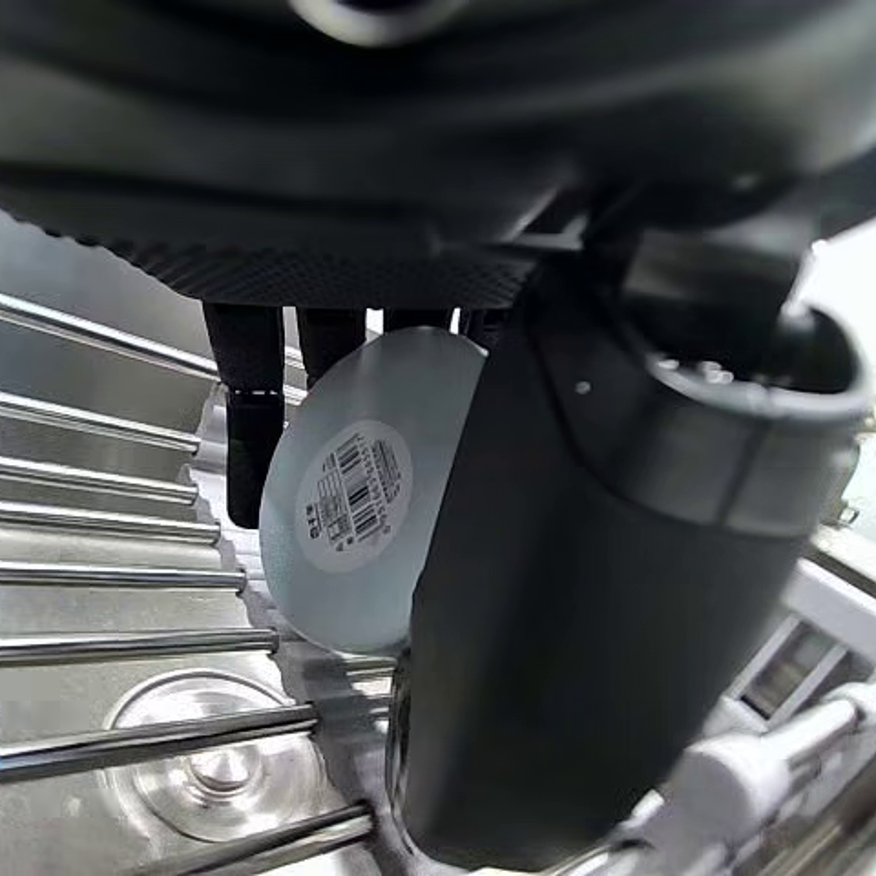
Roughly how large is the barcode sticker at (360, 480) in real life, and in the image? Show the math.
Real size ≈ 3.1 cm
Opposite edges: (325, 570), (383, 424)
Size in pixels = √((383 - 325)² + (570 - 424)²) = 157 px
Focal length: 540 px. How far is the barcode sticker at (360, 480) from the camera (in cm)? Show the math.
Distance from the camera = focal length · real size / size in pixels = 540 · 3.1 / 157 = 10.7 cm
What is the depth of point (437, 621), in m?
0.060
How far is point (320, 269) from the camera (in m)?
0.068
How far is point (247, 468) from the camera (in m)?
0.148
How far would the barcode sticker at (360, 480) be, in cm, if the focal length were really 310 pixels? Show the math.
Distance from the camera = focal length · real size / size in pixels = 310 · 3.1 / 157 = 6.1 cm
